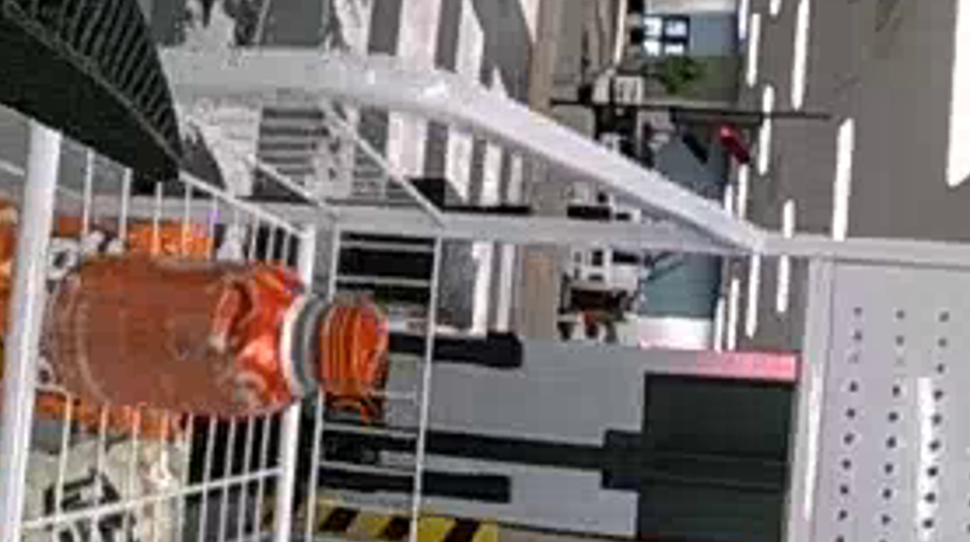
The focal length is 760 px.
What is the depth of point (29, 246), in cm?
29.4
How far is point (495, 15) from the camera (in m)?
4.856
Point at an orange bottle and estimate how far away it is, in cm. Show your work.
Location: (204, 337)
Endpoints: (46, 326), (385, 349)
Size in pixels = sqrt((385 - 46)^2 + (349 - 326)^2) = 340 px
True size: about 13.5 cm
Distance = focal length * true size / size in pixels = 760 * 13.5 / 340 = 30.2 cm
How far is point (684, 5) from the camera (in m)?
9.521
